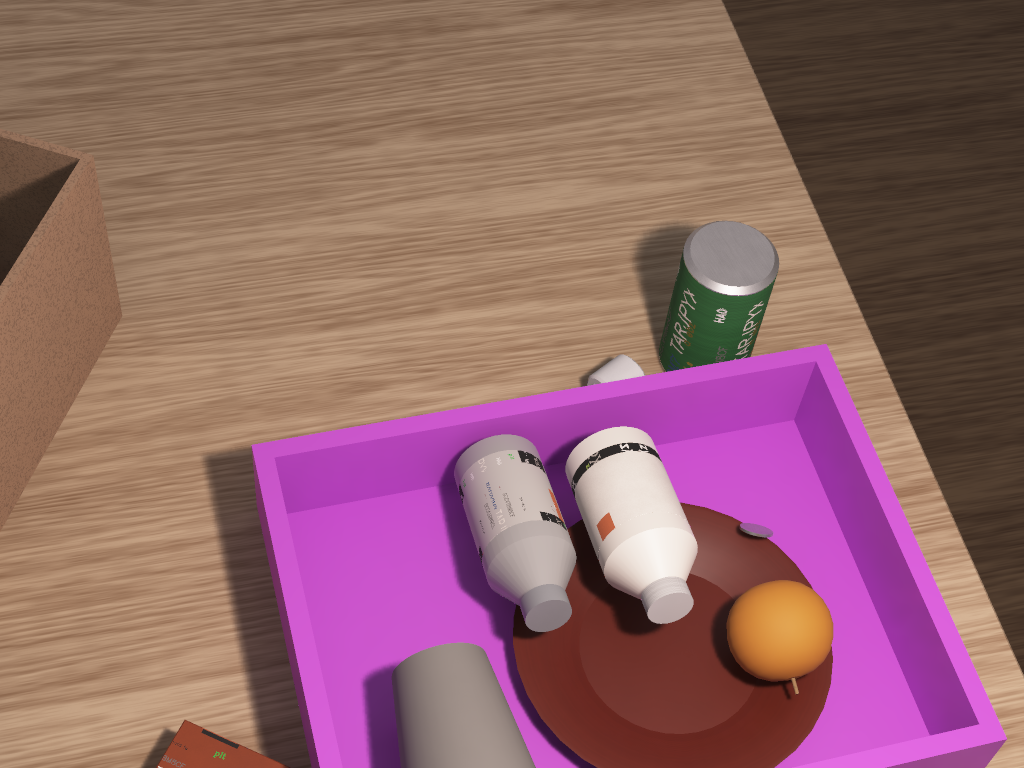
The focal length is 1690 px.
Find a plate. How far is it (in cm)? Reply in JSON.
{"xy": [668, 671], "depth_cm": 109.1}
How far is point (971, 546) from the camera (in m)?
2.229
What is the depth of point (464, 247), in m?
1.294
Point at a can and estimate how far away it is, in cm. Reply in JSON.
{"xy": [718, 296], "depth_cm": 113.7}
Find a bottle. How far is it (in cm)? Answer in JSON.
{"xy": [518, 527], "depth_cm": 105.9}
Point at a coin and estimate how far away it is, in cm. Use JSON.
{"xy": [756, 530], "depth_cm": 112.7}
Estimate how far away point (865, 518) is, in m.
1.124
